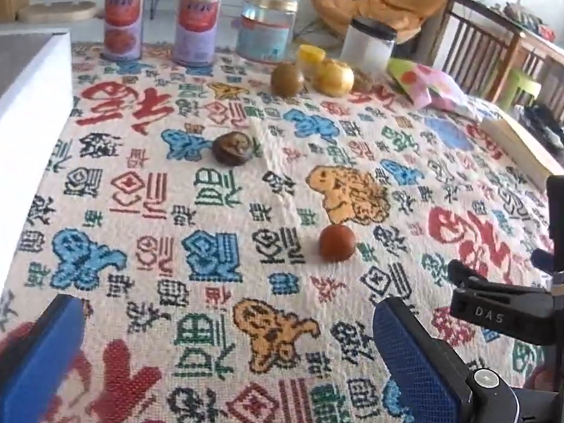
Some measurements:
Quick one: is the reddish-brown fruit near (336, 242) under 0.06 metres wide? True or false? True
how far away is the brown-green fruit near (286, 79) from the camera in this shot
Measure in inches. About 19.5 inches.
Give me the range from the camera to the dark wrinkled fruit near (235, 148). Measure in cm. The depth is 36.5 centimetres.
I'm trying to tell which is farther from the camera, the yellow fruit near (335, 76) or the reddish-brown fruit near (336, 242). Farther: the yellow fruit
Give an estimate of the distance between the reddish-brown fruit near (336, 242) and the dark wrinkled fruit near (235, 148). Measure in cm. Straight line: 13.9 centimetres.
